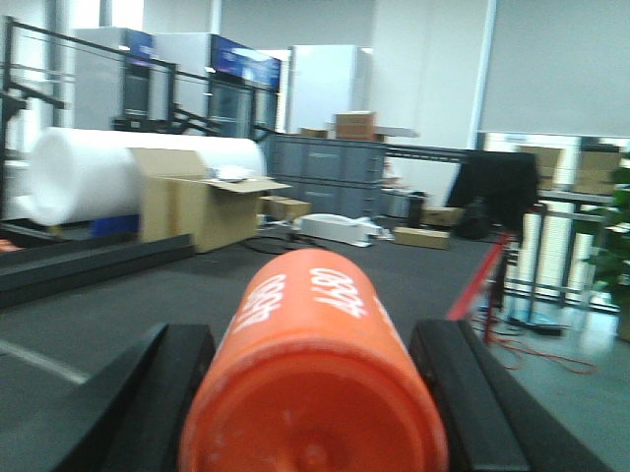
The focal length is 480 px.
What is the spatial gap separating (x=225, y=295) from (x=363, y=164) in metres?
1.412

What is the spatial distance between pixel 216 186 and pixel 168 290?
0.455 m

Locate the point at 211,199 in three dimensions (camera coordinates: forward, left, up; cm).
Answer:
(172.3, 32.8, 5.4)

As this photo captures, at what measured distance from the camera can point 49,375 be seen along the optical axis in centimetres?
79.2

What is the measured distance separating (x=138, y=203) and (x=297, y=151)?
1039 millimetres

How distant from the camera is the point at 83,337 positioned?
93.2 cm

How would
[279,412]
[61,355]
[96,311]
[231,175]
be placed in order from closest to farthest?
[279,412], [61,355], [96,311], [231,175]

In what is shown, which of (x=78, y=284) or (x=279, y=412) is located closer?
(x=279, y=412)

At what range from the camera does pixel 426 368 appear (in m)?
0.099

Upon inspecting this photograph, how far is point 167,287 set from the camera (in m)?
1.323

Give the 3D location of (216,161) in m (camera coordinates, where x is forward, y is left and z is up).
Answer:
(2.137, 0.385, 0.232)

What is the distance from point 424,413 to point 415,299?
1369 mm

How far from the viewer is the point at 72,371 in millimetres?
803

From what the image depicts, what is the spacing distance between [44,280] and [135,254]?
318 mm

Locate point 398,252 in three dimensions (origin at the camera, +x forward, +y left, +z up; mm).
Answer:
(2012, -391, -157)

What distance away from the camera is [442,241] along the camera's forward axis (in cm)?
207.7

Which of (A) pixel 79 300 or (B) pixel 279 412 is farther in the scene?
(A) pixel 79 300

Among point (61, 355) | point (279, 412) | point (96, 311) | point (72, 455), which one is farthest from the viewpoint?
point (96, 311)

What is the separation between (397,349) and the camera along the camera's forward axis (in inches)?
3.93

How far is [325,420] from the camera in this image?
89 millimetres

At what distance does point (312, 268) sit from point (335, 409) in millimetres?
55

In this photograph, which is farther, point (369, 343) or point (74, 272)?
point (74, 272)

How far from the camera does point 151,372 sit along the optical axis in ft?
0.323
